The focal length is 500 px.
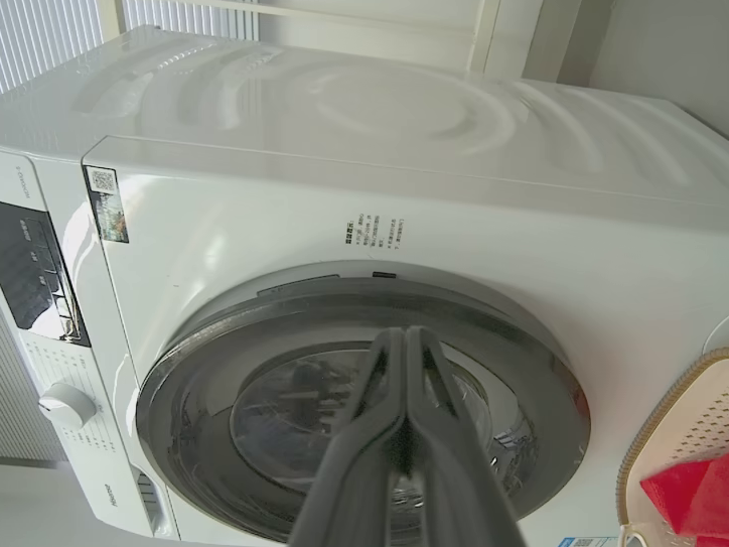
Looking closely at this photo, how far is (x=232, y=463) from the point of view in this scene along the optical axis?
0.572m

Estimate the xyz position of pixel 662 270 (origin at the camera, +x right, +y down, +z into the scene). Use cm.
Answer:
(25.4, -0.2, 40.9)

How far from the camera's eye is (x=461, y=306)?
0.390 metres

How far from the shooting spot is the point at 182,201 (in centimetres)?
38.9

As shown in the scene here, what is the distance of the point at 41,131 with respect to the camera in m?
0.414

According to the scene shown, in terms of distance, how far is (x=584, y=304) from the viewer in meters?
0.435

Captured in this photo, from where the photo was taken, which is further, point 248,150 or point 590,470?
point 590,470

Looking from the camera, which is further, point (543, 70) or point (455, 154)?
point (543, 70)

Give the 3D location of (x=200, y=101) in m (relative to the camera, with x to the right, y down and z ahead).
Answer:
(-0.164, -0.172, 0.494)

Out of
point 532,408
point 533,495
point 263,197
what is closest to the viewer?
point 263,197

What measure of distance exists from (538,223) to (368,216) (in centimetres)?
13.5

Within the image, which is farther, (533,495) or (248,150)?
(533,495)

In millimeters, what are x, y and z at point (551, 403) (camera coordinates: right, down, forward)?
(173, 121, 455)

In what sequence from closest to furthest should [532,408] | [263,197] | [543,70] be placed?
1. [263,197]
2. [532,408]
3. [543,70]

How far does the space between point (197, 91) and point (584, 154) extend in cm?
40.1

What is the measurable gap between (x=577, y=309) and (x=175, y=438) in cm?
41.6

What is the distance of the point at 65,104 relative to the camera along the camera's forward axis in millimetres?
466

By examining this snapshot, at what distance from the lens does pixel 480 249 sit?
403mm

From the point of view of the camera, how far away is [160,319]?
0.465 meters

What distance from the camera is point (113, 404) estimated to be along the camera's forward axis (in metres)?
0.549

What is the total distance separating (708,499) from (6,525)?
2185mm

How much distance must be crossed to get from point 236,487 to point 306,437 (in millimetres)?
104

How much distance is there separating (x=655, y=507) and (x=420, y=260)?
1.284 ft
